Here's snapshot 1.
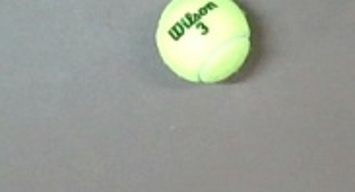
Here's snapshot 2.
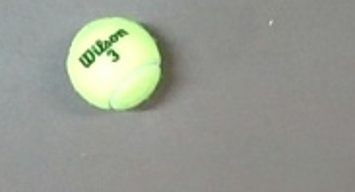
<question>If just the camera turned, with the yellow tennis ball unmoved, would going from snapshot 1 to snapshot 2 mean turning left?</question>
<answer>no</answer>
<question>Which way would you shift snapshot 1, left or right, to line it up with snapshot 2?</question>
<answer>left</answer>
